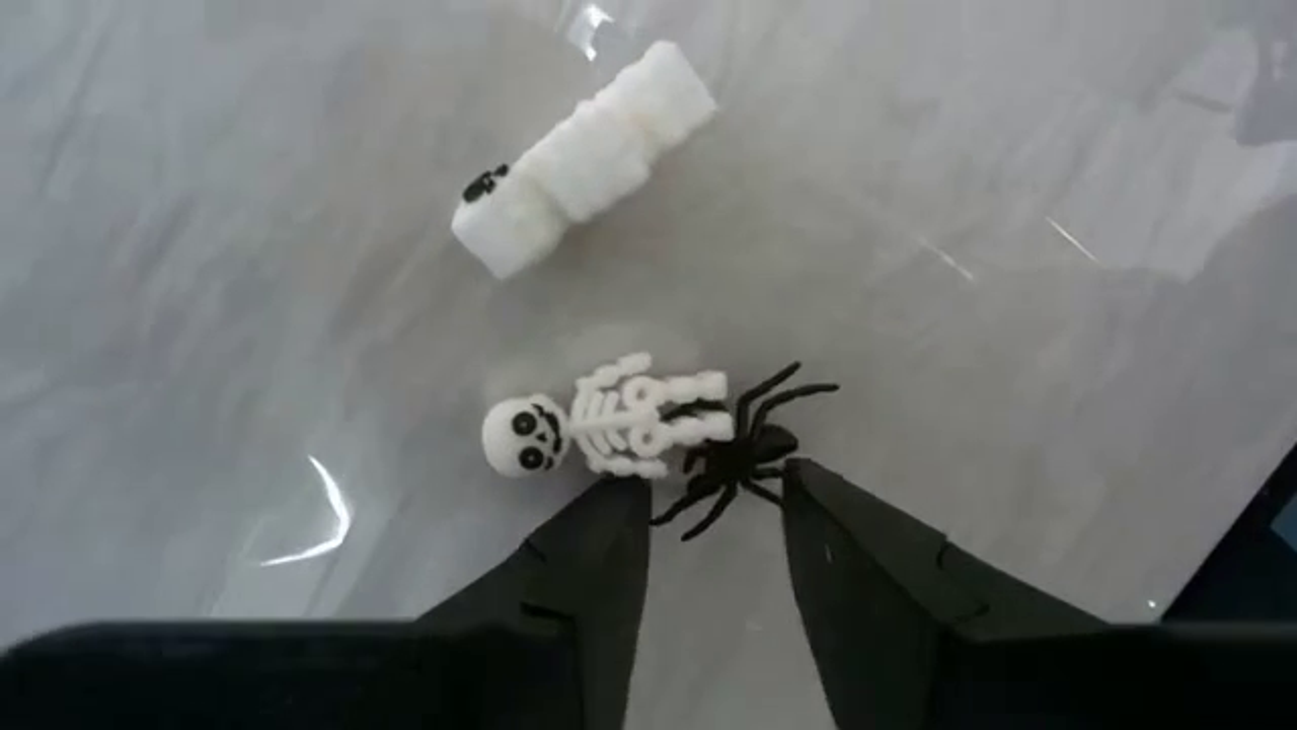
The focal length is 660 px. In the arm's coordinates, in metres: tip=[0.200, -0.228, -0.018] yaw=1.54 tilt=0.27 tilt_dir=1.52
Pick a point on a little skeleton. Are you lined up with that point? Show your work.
Little skeleton: at (523, 457)
Going straight down, the gripper lands at: (714, 486)
Error right in the picture ≈ -0.031 m
Error up in the picture ≈ 0.018 m
Picture right, in the arm's axes = (cos(yaw), sin(yaw)) = (cos(1.54), sin(1.54)) = (0.031, 1.000)
Picture up, in the arm's axes = (-sin(yaw), cos(yaw)) = (-1.000, 0.031)
Move = error right × picture right + error up × picture up = -0.031 × (0.031, 1.000) + 0.018 × (-1.000, 0.031) = (-0.019, -0.030) m
New position = tip + move = (0.200, -0.228) + (-0.019, -0.030) = (0.181, -0.258) m
Distance to move = √((-0.019)² + (-0.030)²) = 0.036 m
Lined up (within 0.02 m)? 0.036 ≥ 0.02, so no
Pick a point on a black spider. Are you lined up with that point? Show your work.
Black spider: at (740, 459)
Going straight down, the gripper lands at: (714, 486)
Error right in the picture ≈ 0.000 m
Error up in the picture ≈ 0.011 m
Picture right, in the arm's axes = (cos(yaw), sin(yaw)) = (cos(1.54), sin(1.54)) = (0.031, 1.000)
Picture up, in the arm's axes = (-sin(yaw), cos(yaw)) = (-1.000, 0.031)
Move = error right × picture right + error up × picture up = 0.000 × (0.031, 1.000) + 0.011 × (-1.000, 0.031) = (-0.011, 0.000) m
New position = tip + move = (0.200, -0.228) + (-0.011, 0.000) = (0.189, -0.228) m
Distance to move = √((-0.011)² + 0.000²) = 0.011 m
Lined up (within 0.02 m)? 0.011 < 0.02, so yes
